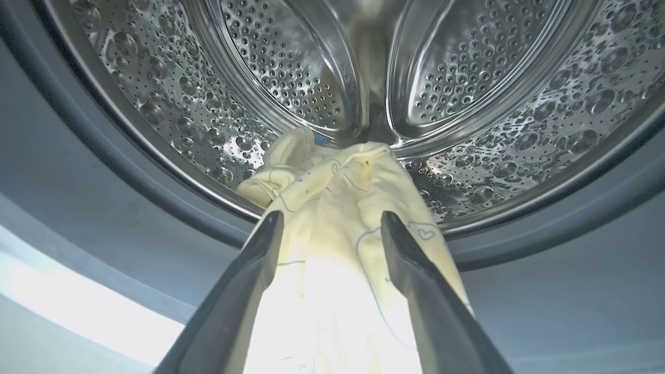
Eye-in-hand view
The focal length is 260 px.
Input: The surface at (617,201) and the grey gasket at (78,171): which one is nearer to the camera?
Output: surface at (617,201)
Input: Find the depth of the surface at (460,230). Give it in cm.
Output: 16.1
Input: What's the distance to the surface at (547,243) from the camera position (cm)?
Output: 12.0
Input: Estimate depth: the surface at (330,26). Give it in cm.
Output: 36.3
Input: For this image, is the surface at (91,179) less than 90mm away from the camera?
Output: no
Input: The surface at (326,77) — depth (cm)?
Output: 40.8
